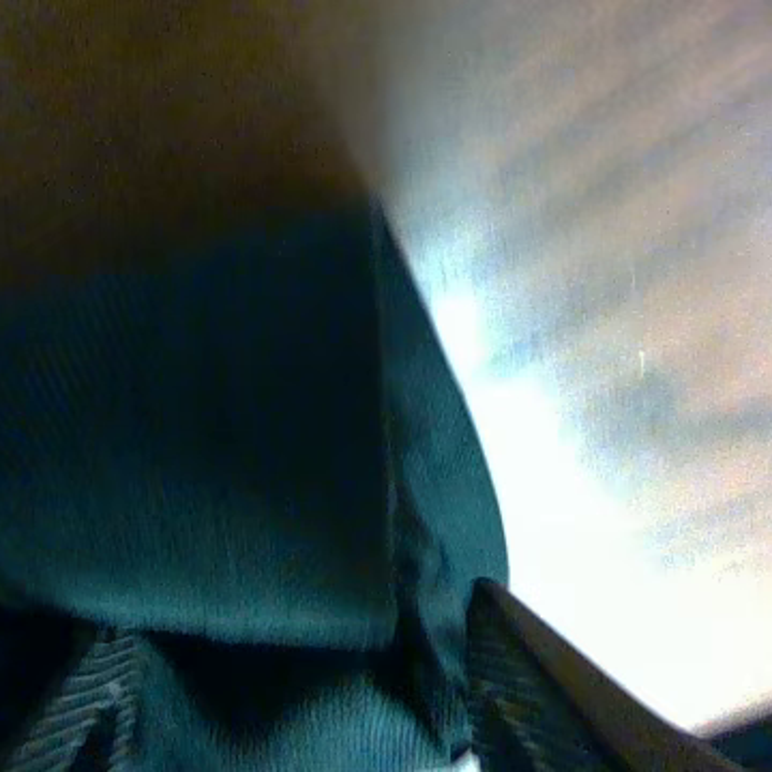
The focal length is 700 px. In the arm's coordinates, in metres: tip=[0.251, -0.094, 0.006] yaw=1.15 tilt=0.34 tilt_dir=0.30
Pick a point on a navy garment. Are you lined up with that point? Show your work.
Navy garment: pixel (164, 453)
Going straight down, the gripper lands at: (262, 517)
Error right in the image ≈ -0.013 m
Error up in the image ≈ 0.026 m
Image right, in the arm's axes = (cos(yaw), sin(yaw)) = (cos(1.15), sin(1.15)) = (0.408, 0.913)
Image up, in the arm's axes = (-sin(yaw), cos(yaw)) = (-0.913, 0.408)
Move = error right × image right + error up × image up = -0.013 × (0.408, 0.913) + 0.026 × (-0.913, 0.408) = (-0.029, -0.001) m
New position = tip + move = (0.251, -0.094) + (-0.029, -0.001) = (0.222, -0.095) m
Length of the move = √((-0.029)² + (-0.001)²) = 0.029 m
Lined up (within 0.02 m)? 0.029 ≥ 0.02, so no
